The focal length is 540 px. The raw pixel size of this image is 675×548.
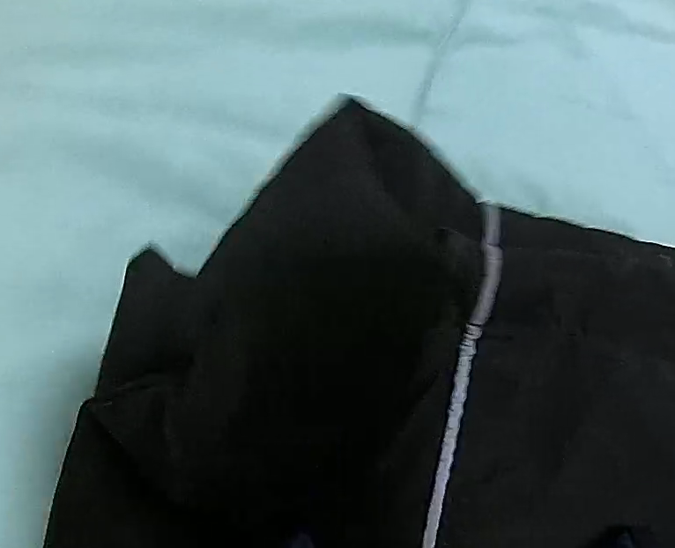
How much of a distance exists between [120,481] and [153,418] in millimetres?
17

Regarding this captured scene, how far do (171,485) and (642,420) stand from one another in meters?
0.116

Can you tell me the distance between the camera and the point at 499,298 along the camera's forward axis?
0.137 meters

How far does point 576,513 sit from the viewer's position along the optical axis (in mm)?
108

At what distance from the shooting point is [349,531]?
4.36 inches

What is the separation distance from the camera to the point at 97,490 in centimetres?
10.9

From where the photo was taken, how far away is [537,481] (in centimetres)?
11.3

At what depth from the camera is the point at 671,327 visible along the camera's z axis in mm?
134

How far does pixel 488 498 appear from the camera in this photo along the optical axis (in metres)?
0.112

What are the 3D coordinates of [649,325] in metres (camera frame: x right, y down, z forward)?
(0.087, 0.012, 0.134)

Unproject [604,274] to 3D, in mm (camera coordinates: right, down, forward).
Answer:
(75, -2, 142)

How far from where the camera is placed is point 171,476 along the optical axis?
0.107 metres

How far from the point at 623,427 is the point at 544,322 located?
3.5 cm

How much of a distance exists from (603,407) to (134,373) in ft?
0.381

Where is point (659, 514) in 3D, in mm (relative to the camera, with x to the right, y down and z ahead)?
(77, 57, 105)

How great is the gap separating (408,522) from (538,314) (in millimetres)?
64

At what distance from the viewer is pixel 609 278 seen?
141 mm
